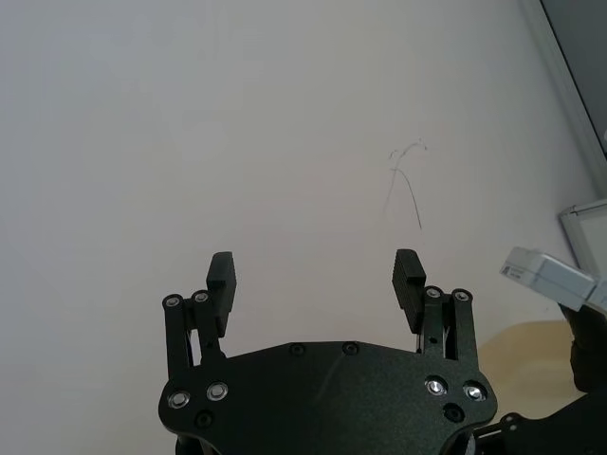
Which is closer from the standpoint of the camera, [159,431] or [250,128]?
[159,431]

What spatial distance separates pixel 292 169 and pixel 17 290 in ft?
1.060

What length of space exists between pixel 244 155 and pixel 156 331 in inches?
8.89

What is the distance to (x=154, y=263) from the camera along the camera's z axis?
0.393m

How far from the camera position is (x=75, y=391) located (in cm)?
35.0

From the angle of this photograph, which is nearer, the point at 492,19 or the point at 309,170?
the point at 309,170

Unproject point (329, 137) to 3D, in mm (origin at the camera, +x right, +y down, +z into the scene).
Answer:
(36, -122, 547)

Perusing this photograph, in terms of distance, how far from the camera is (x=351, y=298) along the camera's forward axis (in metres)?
0.523

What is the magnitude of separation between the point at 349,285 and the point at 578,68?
976 mm

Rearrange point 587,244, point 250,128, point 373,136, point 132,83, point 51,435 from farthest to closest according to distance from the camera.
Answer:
1. point 587,244
2. point 373,136
3. point 250,128
4. point 132,83
5. point 51,435

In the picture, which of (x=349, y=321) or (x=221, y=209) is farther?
(x=349, y=321)

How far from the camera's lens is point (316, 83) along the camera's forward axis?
555 millimetres

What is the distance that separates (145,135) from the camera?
0.408 meters

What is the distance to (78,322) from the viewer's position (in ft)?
1.183

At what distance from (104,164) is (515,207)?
0.751m

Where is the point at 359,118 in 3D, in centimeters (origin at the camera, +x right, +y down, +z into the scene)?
(8.6, -16.2, 58.7)

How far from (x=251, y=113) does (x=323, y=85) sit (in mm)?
140

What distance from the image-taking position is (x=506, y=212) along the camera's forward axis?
0.749 metres

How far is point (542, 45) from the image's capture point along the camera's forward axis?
1.013 meters

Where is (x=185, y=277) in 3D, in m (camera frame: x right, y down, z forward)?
(-0.133, 0.062, 0.415)

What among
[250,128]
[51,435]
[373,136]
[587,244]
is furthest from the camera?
[587,244]

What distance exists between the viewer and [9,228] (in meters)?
0.332

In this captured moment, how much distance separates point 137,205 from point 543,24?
119.4cm
